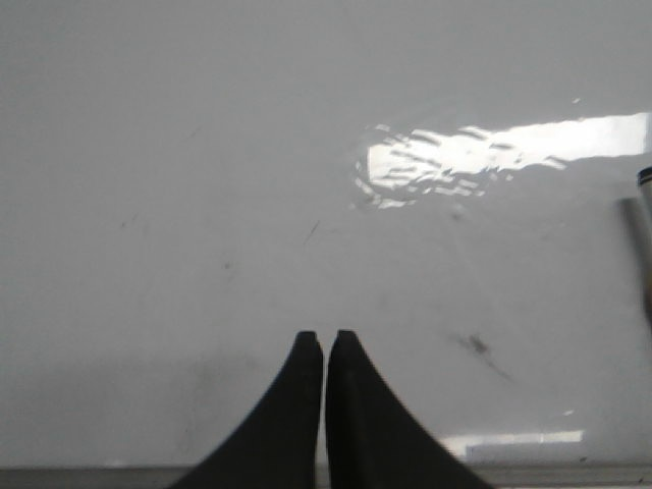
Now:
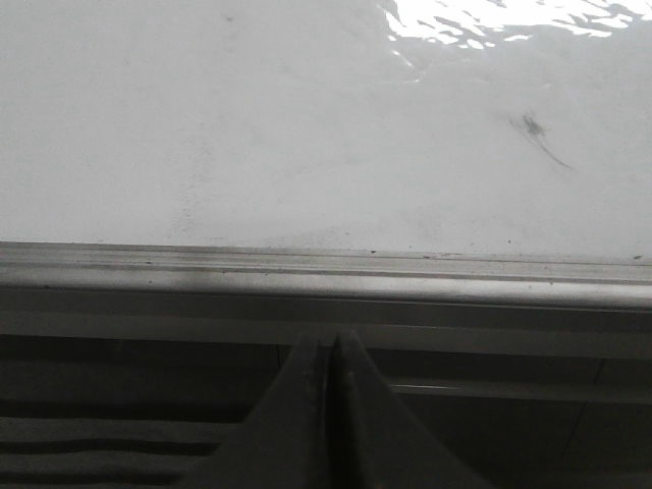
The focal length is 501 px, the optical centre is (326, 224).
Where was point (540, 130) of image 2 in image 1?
[485, 349]
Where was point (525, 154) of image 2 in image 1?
[476, 369]
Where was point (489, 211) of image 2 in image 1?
[453, 422]
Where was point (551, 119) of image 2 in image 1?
[493, 339]
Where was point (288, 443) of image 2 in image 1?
on the gripper
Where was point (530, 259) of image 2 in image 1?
[492, 466]
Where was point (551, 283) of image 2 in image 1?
out of view
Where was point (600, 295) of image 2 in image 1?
out of view
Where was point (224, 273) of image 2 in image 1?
out of view
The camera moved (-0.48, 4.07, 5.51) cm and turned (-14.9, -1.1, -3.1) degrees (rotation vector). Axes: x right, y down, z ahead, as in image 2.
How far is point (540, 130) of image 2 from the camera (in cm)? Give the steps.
In image 1: (485, 349)
Lens distortion: small
With the camera's turn undone = (485, 349) rotated by (14.9, 1.1, 3.1) degrees = (487, 225)
Shift in y = 225 - 130 = 95 px
Pixels from centre = 225 - 224 = 1 px
Depth = (focal length × move down - pixels from centre × move ahead) / shift = (501 × 4.07 - 1 × 5.51) / 95 = (2039.07 - 5.51) / 95 = 2033.56 / 95 = 21.4 cm
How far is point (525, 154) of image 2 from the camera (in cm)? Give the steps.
In image 1: (476, 369)
Lens distortion: small
With the camera's turn undone = (476, 369) rotated by (14.9, 1.1, 3.1) degrees = (476, 243)
Shift in y = 243 - 154 = 89 px
Pixels from centre = 243 - 224 = 19 px
Depth = (focal length × move down - pixels from centre × move ahead) / shift = (501 × 4.07 - 19 × 5.51) / 89 = (2039.07 - 104.69) / 89 = 1934.38 / 89 = 21.7 cm
